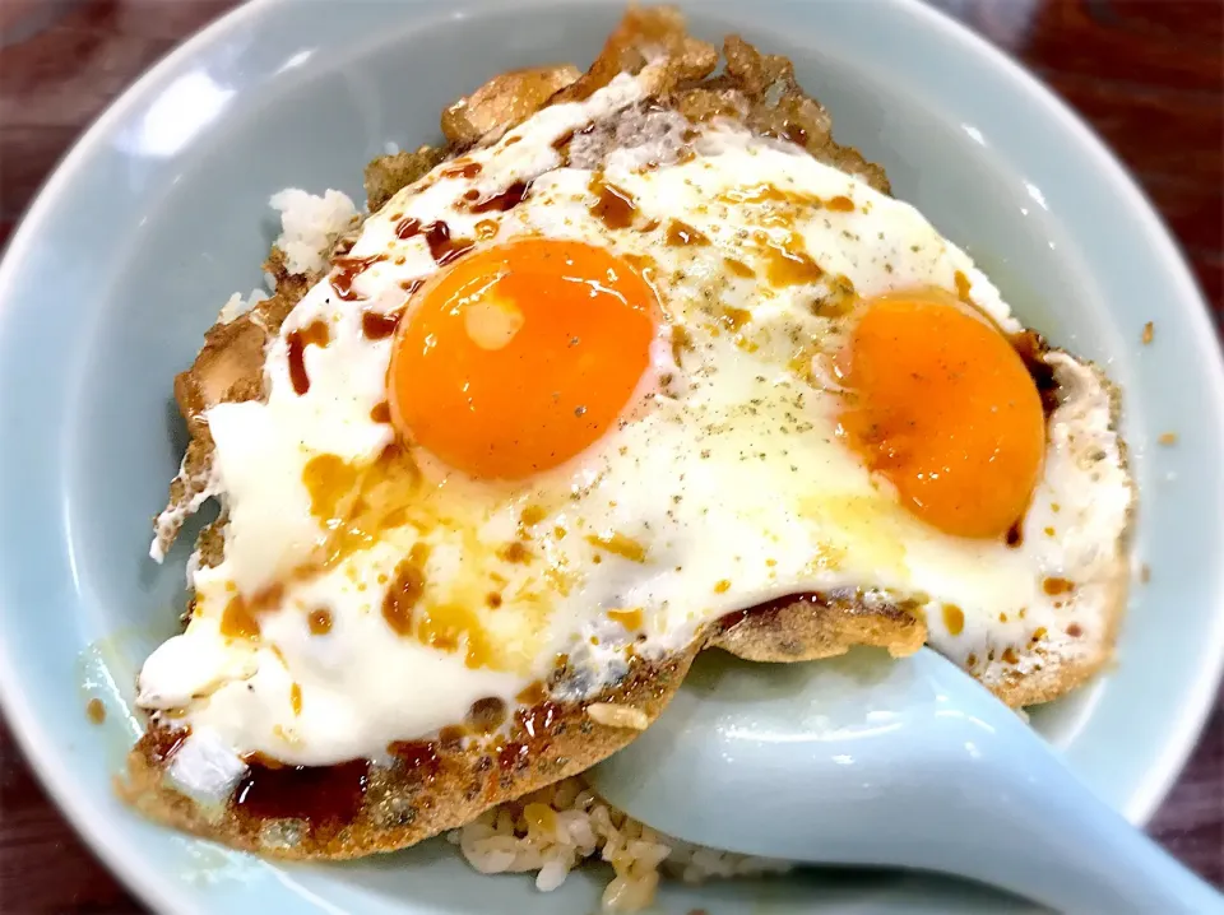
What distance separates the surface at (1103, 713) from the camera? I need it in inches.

It's about 7.9in away.

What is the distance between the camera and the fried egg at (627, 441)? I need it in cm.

It's about 18.0cm away.

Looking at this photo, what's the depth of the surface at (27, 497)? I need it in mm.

The camera is 183mm from the surface at (27, 497).

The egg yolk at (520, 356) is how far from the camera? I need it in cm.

The depth is 17.7cm.

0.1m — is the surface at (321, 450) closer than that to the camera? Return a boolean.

False

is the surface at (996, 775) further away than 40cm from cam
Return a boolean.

False

